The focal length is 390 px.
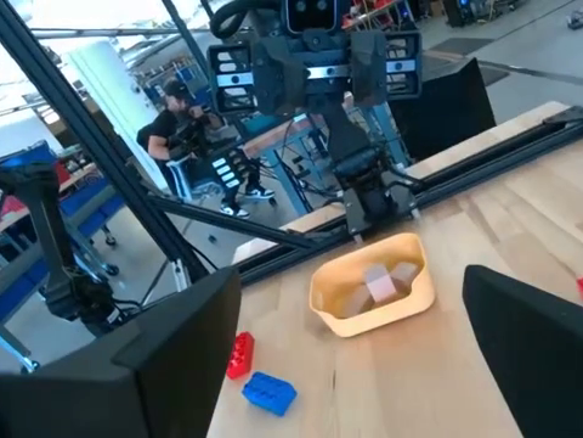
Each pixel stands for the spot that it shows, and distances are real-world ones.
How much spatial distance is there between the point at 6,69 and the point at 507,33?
556.5 centimetres

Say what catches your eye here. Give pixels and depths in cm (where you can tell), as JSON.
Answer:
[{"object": "red block", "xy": [239, 354]}, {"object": "blue block", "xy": [269, 392], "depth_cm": 46.2}, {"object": "yellow tray", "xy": [369, 292], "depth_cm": 51.3}]

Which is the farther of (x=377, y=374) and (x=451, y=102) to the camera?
(x=451, y=102)

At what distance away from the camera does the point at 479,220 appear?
0.552 meters

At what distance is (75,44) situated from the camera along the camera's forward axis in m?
4.426

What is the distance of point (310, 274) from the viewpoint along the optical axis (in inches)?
26.22

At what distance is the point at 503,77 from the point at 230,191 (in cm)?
286.9

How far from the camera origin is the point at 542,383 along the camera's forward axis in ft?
0.240

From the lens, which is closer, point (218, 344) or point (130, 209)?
point (218, 344)

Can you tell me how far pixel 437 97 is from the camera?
236.8cm

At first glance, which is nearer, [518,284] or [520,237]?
[518,284]

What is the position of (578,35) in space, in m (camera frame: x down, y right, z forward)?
(-1.683, 2.644, 3.374)

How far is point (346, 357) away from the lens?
1.540 feet

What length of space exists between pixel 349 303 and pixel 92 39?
5016mm

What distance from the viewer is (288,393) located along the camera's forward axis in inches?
17.80

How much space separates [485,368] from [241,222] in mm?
455

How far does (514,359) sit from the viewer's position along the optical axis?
0.082 meters

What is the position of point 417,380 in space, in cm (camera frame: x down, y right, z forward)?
(16.4, 12.9, 39.2)
